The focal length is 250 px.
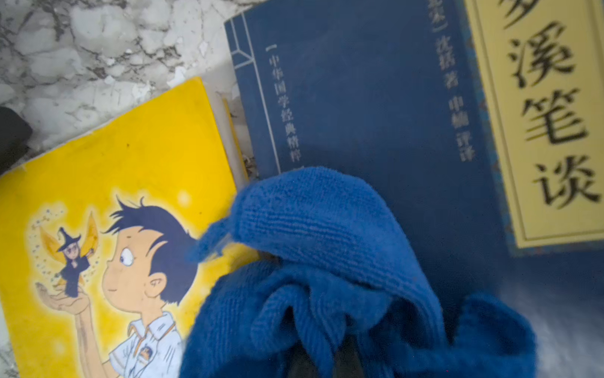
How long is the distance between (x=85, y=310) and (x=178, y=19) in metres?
0.14

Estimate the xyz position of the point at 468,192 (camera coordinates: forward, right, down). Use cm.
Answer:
(8.1, 5.6, 0.1)

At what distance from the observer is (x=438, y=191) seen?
0.08 metres

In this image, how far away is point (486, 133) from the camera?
78 mm

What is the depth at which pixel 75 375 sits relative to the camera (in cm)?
13.2

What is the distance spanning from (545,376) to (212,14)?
18.2 centimetres

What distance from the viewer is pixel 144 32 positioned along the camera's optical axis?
126 mm

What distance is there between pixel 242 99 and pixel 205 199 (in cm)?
4.1

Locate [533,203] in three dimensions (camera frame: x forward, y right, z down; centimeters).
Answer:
(7.5, 7.3, 0.4)

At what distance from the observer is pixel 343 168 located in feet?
0.31

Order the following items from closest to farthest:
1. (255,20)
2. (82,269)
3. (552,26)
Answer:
(552,26), (255,20), (82,269)

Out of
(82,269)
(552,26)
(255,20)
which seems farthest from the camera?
(82,269)

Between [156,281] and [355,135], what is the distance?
0.10 m

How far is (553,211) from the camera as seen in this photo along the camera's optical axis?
73 mm

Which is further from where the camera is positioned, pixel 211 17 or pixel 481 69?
pixel 211 17

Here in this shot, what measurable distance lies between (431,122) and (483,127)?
0.052 feet

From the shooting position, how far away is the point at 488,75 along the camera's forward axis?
77mm

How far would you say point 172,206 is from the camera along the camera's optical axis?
0.368ft

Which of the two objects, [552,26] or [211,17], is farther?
[211,17]

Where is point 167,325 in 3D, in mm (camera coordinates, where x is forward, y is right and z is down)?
(117, -61, 58)

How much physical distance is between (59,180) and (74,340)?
0.07m

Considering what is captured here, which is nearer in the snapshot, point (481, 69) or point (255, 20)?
point (481, 69)

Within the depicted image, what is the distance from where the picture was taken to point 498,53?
0.249 feet
